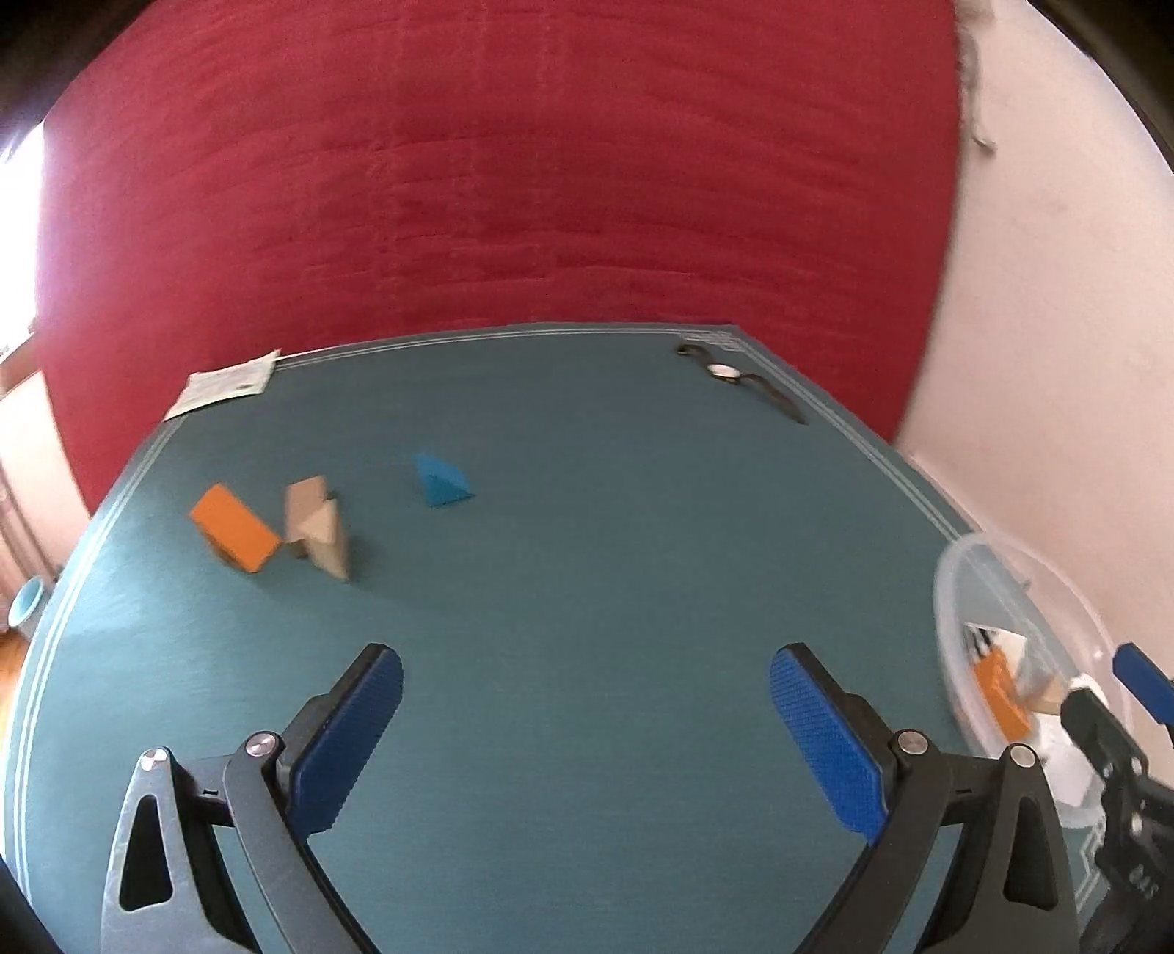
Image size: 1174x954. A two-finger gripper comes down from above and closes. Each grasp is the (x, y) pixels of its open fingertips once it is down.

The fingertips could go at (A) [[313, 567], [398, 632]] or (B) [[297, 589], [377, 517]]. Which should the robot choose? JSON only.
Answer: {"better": "B", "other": "finger_hits_object"}

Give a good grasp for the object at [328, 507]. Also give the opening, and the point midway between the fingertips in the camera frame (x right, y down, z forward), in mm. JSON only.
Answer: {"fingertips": [[296, 572], [366, 539]], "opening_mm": 46, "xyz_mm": [-143, 23, 222]}

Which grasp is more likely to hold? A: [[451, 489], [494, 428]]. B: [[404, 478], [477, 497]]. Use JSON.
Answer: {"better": "B", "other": "finger_hits_object"}

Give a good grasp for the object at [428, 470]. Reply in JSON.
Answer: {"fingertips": [[413, 523], [461, 452]]}

